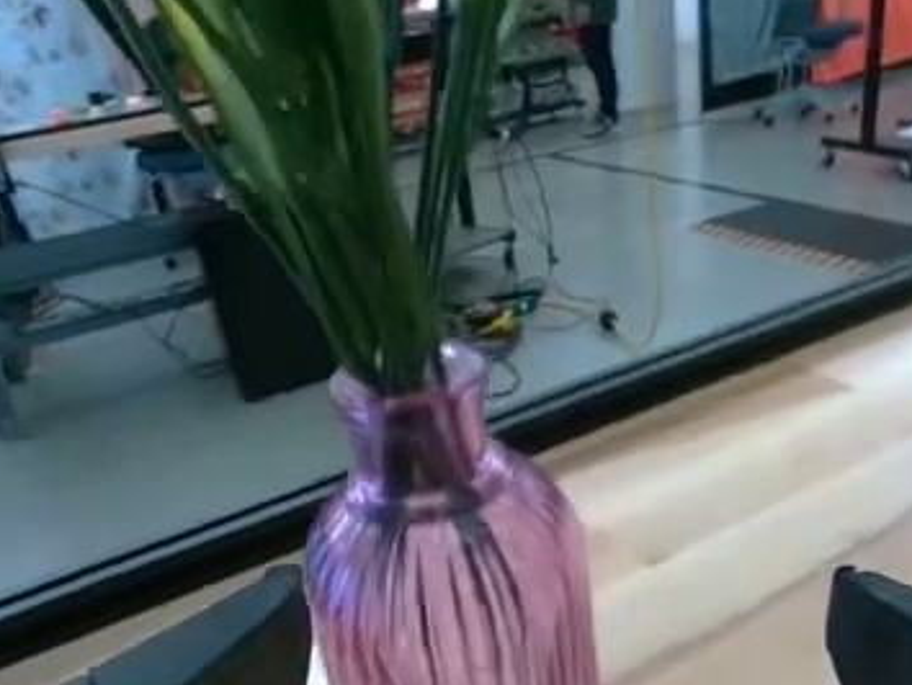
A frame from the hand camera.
Still short of the ribbed violet vase after the jaws advance 10 centimetres straight ahead?
1. No
2. Yes
1

Lateral shift needed to align the end effector with the ribbed violet vase? (Unit: centimetres)
2.0 centimetres left

